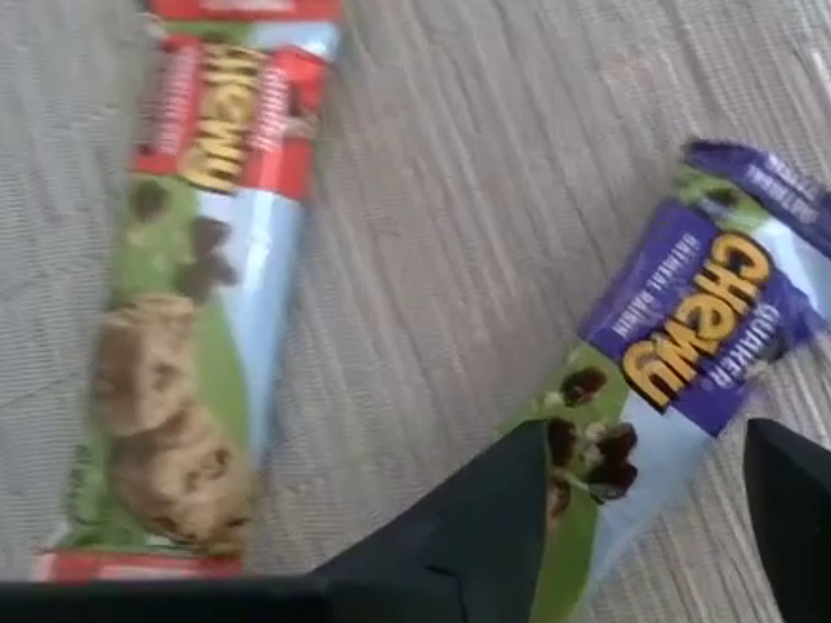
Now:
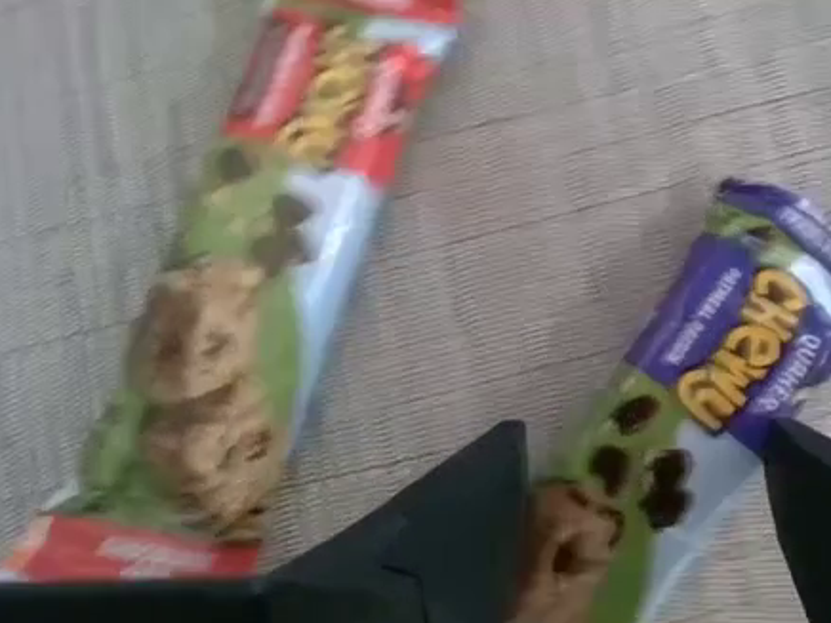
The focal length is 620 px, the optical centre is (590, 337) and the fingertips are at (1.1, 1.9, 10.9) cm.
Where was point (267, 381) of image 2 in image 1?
[214, 404]
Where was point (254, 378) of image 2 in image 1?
[201, 402]
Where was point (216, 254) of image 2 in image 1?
[145, 291]
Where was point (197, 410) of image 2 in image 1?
[156, 439]
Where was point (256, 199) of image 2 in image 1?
[172, 231]
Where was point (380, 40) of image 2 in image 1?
[265, 50]
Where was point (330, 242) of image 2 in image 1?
[253, 262]
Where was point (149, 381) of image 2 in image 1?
[109, 420]
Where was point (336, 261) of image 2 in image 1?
[262, 279]
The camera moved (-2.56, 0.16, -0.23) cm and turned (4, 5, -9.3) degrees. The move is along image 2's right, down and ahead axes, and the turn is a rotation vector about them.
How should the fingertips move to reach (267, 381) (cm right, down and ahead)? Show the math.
In image 1: (214, 404)
Lens distortion: small
Without the rotation = (214, 404) rotated by (-4, -5, 9.3) degrees = (123, 383)
Disparity in x = 123 - 267 = -144 px
Pixels from centre = 123 - 590 = -467 px
Depth = (focal length · move right - pixels from centre · move ahead) / disparity = (620 · (-2.56) - (-467) · (-0.23)) / (-144) = (-1587.2 - 107.41) / (-144) = -1694.61 / (-144) = 11.8 cm
Right of the camera = (x - centre x) · depth / focal length = (267 - 590) · 11.8 / 620 = -6.1 cm
Down from the camera = (y - centre y) · depth / focal length = (381 - 337) · 11.8 / 620 = 0.8 cm
Offset = (right, down, depth) - fingertips = (-6.1, 0.8, 11.8) - (1.1, 1.9, 10.9) = (-7.2, -1.1, 0.9) cm
Between the fingers? no
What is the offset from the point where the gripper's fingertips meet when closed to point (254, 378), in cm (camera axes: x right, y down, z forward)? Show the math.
In image 1: (201, 402)
Lens distortion: small
Without the rotation = (201, 402) rotated by (-4, -5, 9.3) degrees = (109, 378)
Disparity in x = 109 - 254 = -145 px
Pixels from centre = 109 - 590 = -481 px
Depth = (focal length · move right - pixels from centre · move ahead) / disparity = (620 · (-2.56) - (-481) · (-0.23)) / (-145) = (-1587.2 - 110.63) / (-145) = -1697.83 / (-145) = 11.7 cm
Right of the camera = (x - centre x) · depth / focal length = (254 - 590) · 11.7 / 620 = -6.3 cm
Down from the camera = (y - centre y) · depth / focal length = (378 - 337) · 11.7 / 620 = 0.8 cm
Offset = (right, down, depth) - fingertips = (-6.3, 0.8, 11.7) - (1.1, 1.9, 10.9) = (-7.4, -1.1, 0.8) cm
Between the fingers? no
